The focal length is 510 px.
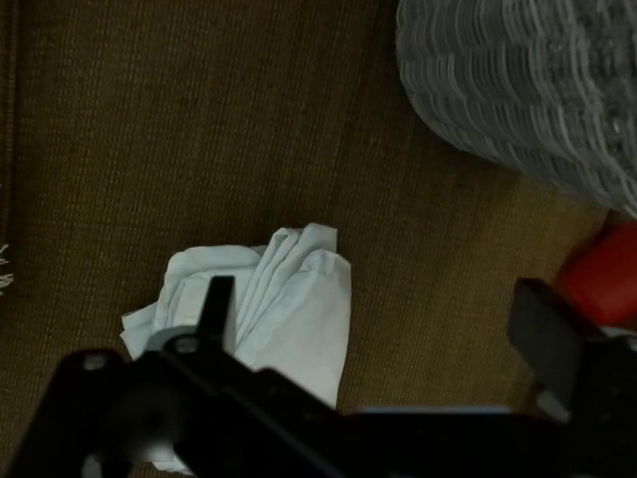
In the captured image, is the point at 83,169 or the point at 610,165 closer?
the point at 610,165

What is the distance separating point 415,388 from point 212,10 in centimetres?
35.7

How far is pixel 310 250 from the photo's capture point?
36.7cm

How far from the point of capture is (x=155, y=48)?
0.362 m

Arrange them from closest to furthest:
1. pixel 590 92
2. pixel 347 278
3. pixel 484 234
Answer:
1. pixel 590 92
2. pixel 347 278
3. pixel 484 234

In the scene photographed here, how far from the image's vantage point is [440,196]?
0.442m

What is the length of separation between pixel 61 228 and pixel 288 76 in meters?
0.207

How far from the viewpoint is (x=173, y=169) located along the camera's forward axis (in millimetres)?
379

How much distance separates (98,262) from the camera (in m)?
0.379

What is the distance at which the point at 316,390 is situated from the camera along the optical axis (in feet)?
1.333

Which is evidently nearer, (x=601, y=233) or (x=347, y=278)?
(x=347, y=278)

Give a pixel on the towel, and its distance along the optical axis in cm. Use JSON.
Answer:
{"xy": [305, 315], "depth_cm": 36.9}

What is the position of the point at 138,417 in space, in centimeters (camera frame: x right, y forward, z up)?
(-4.0, 10.9, -3.9)

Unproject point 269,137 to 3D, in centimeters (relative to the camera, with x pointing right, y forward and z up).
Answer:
(-3.8, 39.2, 7.9)

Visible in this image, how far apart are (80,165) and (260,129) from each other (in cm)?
13.7

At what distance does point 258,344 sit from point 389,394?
0.159m

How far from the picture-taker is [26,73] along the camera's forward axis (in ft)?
1.146

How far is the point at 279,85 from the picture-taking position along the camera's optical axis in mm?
388
